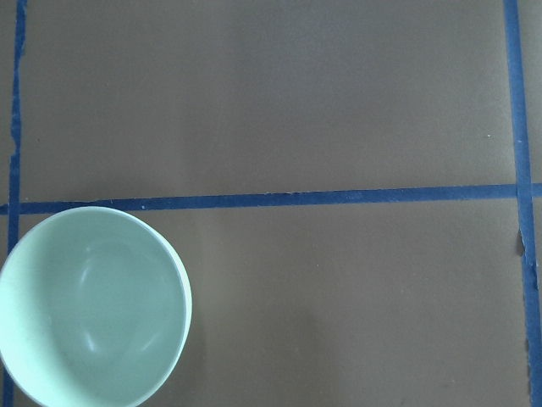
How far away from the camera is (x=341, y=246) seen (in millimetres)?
297

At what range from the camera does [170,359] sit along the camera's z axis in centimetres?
26.0

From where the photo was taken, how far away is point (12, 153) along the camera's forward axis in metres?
0.33

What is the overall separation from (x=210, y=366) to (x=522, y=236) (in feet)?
0.82

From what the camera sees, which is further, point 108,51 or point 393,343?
point 108,51

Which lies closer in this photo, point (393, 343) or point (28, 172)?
point (393, 343)

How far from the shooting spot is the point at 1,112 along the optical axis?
33.5 cm

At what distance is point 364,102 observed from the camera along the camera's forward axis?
0.30 metres

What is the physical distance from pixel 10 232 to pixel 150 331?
0.15 meters

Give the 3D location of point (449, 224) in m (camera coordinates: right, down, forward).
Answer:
(0.131, 0.016, 0.289)

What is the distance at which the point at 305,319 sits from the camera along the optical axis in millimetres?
296

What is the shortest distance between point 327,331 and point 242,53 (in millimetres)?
226

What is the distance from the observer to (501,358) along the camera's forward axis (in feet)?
0.92

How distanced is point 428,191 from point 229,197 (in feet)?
0.50

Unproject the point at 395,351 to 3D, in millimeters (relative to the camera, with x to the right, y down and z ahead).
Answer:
(90, 110, 288)

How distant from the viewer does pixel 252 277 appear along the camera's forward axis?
0.30 metres

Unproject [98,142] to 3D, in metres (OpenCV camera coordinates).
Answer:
(-0.143, -0.050, 0.323)

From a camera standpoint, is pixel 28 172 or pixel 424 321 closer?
pixel 424 321

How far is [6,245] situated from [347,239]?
0.28m

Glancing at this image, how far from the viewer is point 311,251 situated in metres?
0.30
